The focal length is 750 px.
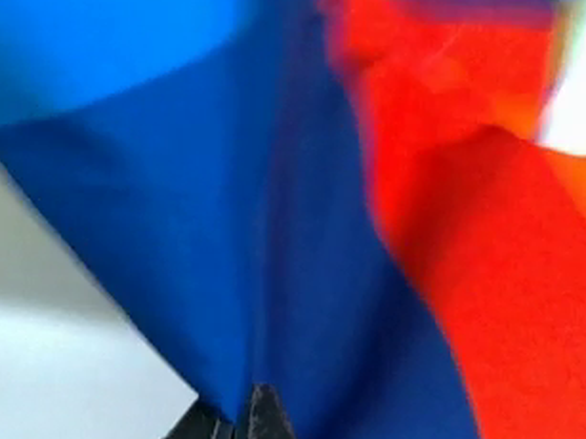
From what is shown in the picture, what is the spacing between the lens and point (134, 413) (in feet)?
1.467

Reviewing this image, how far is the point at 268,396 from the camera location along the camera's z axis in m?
0.132

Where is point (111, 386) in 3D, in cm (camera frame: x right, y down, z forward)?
(-10.9, 10.0, 44.0)

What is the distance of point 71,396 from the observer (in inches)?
16.80

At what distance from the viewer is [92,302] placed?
43.3 centimetres

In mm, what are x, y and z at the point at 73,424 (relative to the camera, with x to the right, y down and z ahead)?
(-130, 121, 427)

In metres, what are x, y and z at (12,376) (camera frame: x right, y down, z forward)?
(-0.158, 0.088, 0.409)

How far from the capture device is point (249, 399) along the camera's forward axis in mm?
128

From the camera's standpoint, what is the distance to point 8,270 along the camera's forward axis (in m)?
0.408

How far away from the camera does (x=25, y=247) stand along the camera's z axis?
1.354 feet

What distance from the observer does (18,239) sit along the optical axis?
41.1 centimetres

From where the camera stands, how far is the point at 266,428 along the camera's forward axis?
11.1 centimetres
